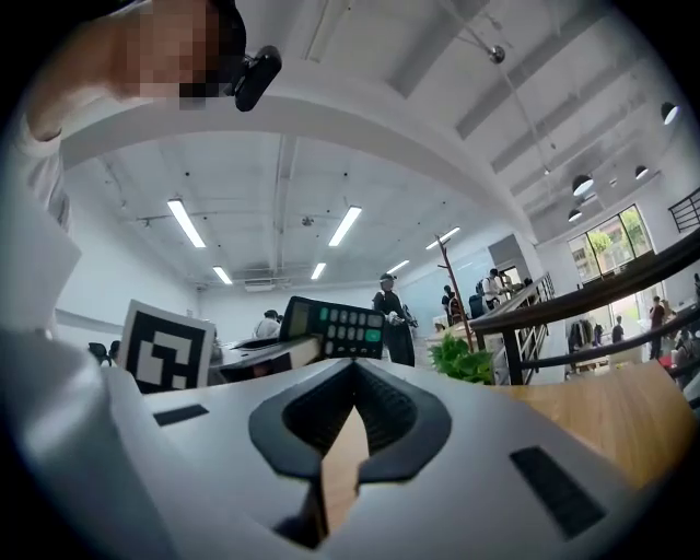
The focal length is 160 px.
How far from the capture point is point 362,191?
336.9 cm

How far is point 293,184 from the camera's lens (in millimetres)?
2747

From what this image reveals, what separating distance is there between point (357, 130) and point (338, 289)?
6.160 m

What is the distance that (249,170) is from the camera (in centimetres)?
206.4

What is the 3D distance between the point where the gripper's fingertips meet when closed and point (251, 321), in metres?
6.450

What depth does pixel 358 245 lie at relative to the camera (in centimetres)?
573.7

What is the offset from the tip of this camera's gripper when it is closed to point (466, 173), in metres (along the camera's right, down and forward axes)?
(1.089, -1.060, 1.144)

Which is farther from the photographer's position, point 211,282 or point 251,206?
point 211,282

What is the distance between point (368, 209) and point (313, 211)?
135.6cm

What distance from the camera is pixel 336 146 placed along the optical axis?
221.3 cm

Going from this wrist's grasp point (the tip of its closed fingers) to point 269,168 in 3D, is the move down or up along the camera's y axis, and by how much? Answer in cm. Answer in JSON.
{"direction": "up", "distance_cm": 177.5}

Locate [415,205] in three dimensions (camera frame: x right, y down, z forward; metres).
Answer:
(1.660, -1.979, 4.121)

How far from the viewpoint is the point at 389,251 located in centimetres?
665.3

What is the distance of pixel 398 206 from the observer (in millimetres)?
4060

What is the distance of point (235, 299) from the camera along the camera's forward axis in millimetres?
5254

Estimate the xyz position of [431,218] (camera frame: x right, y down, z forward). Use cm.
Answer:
(248.8, -192.0, 485.1)

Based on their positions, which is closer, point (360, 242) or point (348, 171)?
point (348, 171)

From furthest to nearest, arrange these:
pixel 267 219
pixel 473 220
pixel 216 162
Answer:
pixel 473 220 > pixel 267 219 > pixel 216 162

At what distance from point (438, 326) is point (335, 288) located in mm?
4262

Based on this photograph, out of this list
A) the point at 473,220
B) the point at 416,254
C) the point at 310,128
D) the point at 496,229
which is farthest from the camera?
the point at 416,254

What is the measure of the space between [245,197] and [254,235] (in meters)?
1.262

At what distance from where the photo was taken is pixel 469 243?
4.935 metres

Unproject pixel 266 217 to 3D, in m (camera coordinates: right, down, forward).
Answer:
(-1.829, -1.280, 3.122)

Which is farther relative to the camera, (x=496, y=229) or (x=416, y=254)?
(x=416, y=254)

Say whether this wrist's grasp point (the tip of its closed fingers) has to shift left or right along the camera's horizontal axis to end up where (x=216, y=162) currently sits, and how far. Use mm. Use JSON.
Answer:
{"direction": "left", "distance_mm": 2016}

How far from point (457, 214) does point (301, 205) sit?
15.905 feet

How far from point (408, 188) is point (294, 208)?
2633mm
